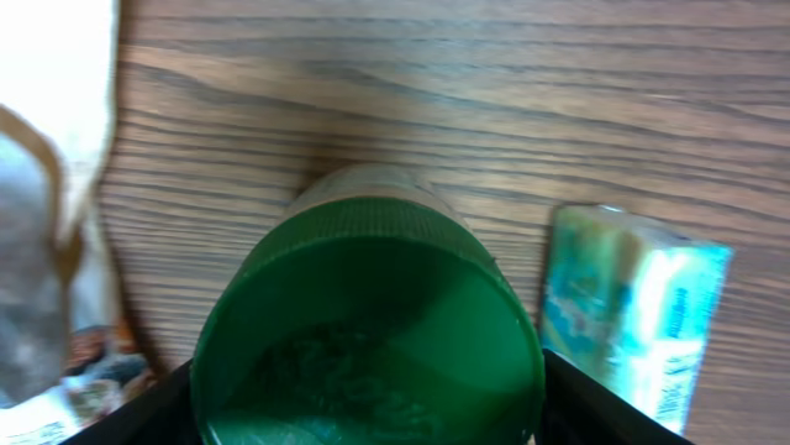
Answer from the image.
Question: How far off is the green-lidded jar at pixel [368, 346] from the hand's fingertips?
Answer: 2.9 cm

